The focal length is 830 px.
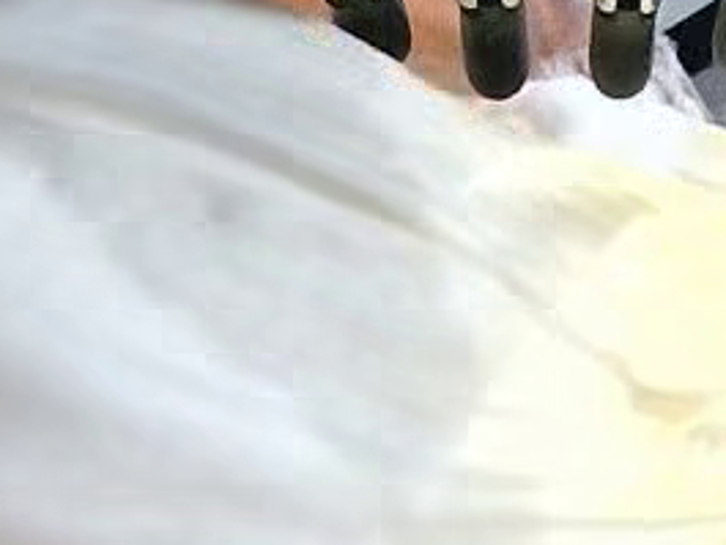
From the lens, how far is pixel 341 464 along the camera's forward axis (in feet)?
0.49

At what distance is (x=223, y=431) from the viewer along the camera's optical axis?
140 millimetres

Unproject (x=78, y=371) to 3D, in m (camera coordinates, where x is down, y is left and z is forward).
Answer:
(0.014, 0.039, 0.134)

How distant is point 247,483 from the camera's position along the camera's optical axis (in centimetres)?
14.1

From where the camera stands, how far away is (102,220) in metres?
0.14

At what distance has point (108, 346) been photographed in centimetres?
13.5

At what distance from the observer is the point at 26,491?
134mm

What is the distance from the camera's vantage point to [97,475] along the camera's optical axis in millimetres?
136

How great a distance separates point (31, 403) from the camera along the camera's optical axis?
0.13 meters

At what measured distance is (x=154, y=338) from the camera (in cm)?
13.8
